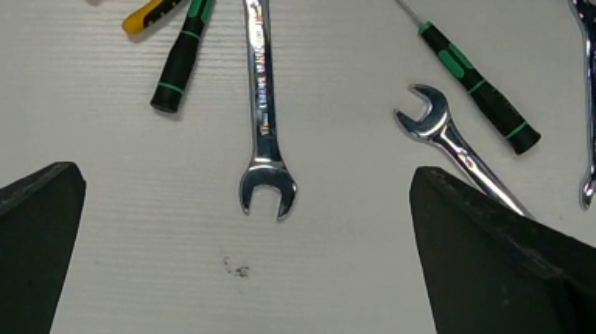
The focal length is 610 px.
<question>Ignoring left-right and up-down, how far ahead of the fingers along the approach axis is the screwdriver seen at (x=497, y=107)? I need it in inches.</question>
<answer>5.9</answer>
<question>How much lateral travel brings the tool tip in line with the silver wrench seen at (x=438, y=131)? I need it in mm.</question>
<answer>right: 108</answer>
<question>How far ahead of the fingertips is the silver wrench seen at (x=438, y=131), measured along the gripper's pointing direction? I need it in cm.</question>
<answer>14.2</answer>
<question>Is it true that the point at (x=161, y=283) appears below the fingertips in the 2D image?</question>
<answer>yes</answer>
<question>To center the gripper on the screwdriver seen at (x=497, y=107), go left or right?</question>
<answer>right</answer>
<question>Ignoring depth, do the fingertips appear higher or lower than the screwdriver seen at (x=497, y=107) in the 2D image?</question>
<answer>lower</answer>
